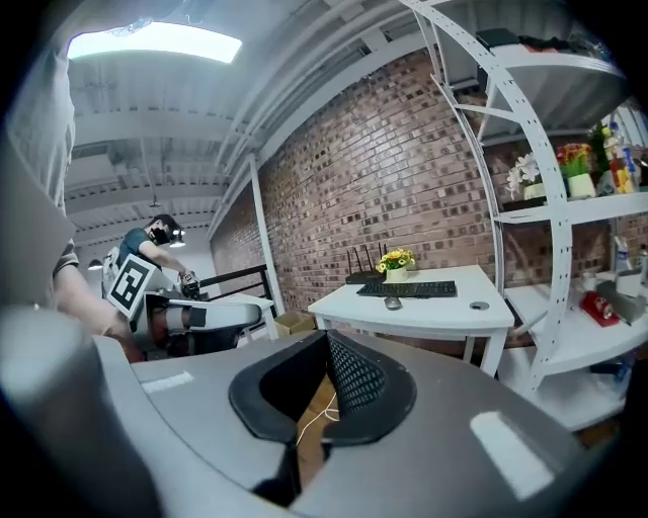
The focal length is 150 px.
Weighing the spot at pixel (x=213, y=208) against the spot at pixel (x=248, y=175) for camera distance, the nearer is the spot at pixel (x=248, y=175).
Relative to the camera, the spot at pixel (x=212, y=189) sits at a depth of 288 cm.
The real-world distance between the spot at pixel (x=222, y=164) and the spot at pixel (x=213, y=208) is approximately 258 cm.
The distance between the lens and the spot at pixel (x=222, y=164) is 223 cm.
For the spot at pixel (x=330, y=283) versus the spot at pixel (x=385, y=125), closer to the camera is the spot at pixel (x=385, y=125).
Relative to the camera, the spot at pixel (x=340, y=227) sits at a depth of 127 cm.
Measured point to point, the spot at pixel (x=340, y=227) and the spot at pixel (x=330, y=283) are 55 cm apart.
